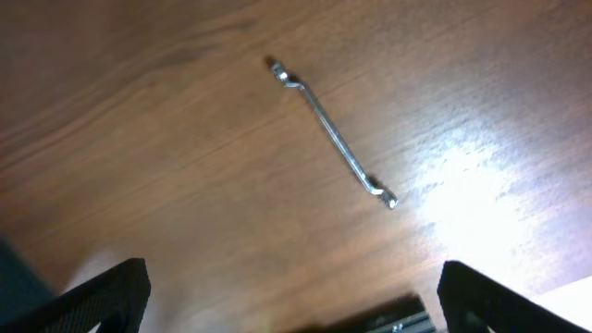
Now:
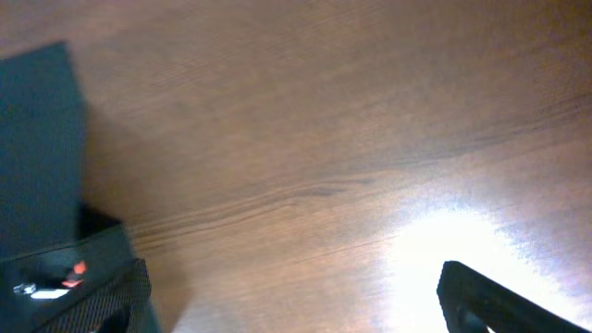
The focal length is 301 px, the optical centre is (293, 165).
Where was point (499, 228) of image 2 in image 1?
[457, 59]
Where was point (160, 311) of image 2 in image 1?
[39, 263]
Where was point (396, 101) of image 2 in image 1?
out of view
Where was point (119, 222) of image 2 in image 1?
out of view
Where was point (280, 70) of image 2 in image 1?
out of view
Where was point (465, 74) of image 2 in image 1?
out of view
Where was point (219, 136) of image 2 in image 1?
out of view
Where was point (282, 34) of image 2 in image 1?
out of view
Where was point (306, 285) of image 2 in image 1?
[205, 195]
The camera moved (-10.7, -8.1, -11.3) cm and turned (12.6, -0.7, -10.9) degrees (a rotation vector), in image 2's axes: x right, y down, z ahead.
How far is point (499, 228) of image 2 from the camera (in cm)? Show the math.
Match in image 1: (457, 59)
Lens distortion: small
Corrected for the turn = (457, 59) rotated by (-12.6, 0.7, 10.9) degrees = (466, 160)
Parallax in y = 160 - 228 = -68 px
Pixels from centre = 160 - 165 = -5 px
Depth = (focal length * move down - pixels from centre * move ahead) / parallax = (301 * (-8.1) - (-5) * (-11.3)) / (-68) = (-2438.1 - 56.5) / (-68) = -2494.6 / (-68) = 36.7 cm
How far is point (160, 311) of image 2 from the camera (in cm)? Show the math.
Match in image 1: (39, 263)
Lens distortion: small
Corrected for the turn = (39, 263) rotated by (-12.6, 0.7, 10.9) degrees = (3, 285)
Parallax in x = 3 - 160 = -157 px
Pixels from centre = 3 - 293 = -290 px
Depth = (focal length * move right - pixels from centre * move ahead) / parallax = (301 * (-10.7) - (-290) * (-11.3)) / (-157) = (-3220.7 - 3277) / (-157) = -6497.7 / (-157) = 41.4 cm
